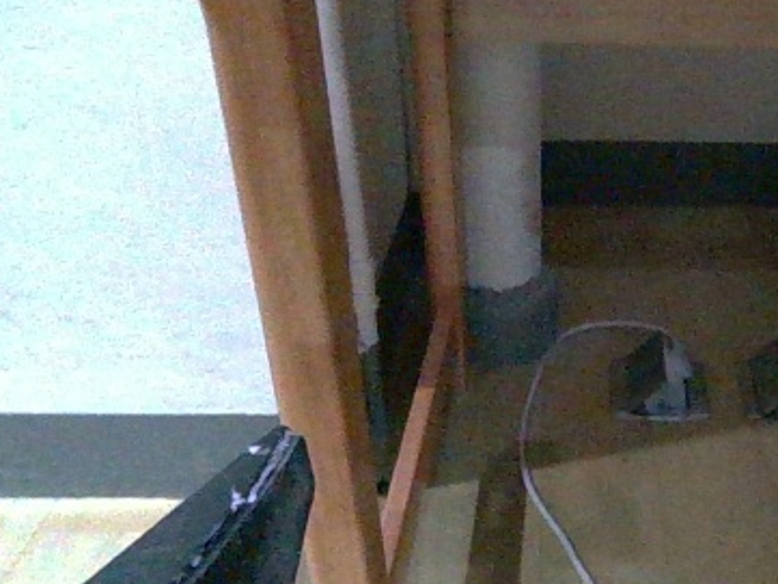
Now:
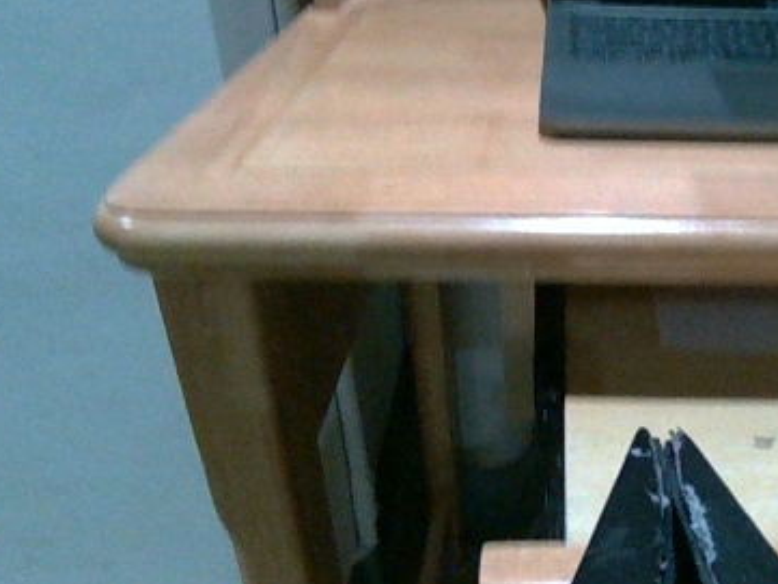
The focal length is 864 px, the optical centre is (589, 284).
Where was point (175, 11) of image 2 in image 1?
hidden
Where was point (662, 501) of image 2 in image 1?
on the gripper
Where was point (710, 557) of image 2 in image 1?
on the gripper
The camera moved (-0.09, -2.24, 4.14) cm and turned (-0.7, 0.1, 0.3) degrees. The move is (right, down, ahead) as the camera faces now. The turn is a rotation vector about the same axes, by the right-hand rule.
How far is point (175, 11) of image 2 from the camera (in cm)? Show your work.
Same point in image 1: hidden, so can't triangulate
Depth by eye ≈ 53.0 cm
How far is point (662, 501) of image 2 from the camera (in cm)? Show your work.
Same point in image 1: it moves with the camera, so can't triangulate
Depth by eye ≈ 8.4 cm
